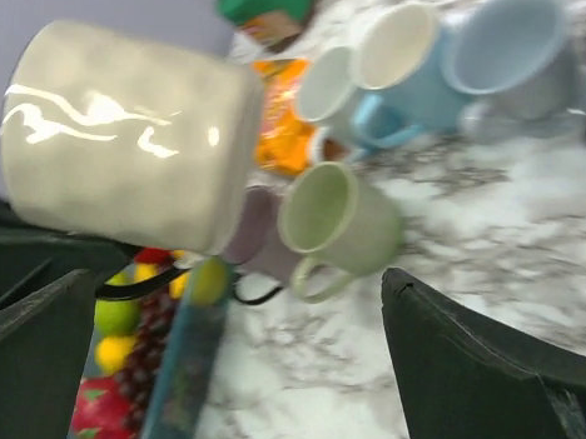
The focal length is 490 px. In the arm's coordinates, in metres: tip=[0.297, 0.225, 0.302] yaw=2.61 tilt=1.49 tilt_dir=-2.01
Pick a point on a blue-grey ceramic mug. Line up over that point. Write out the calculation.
Blue-grey ceramic mug: pixel (511, 58)
Going straight down, the gripper lands at: (571, 413)
Gap right in the picture: about 0.059 m (measured in the arm's xy plane; from this camera angle, the point appears left of the landing spot)
Gap up in the picture: about 0.239 m
Picture right, in the arm's axes = (cos(yaw), sin(yaw)) = (cos(2.61), sin(2.61)) = (-0.862, 0.507)
Picture up, in the arm's axes = (-sin(yaw), cos(yaw)) = (-0.507, -0.862)
Move = gap right * picture right + gap up * picture up = 0.059 * (-0.862, 0.507) + 0.239 * (-0.507, -0.862) = (-0.172, -0.176) m
Target = tip + move = (0.297, 0.225) + (-0.172, -0.176) = (0.125, 0.049) m
Length of the move = sqrt((-0.172)^2 + (-0.176)^2) = 0.246 m
Lined up already (within 0.02 m)? 0.246 >= 0.02, so no
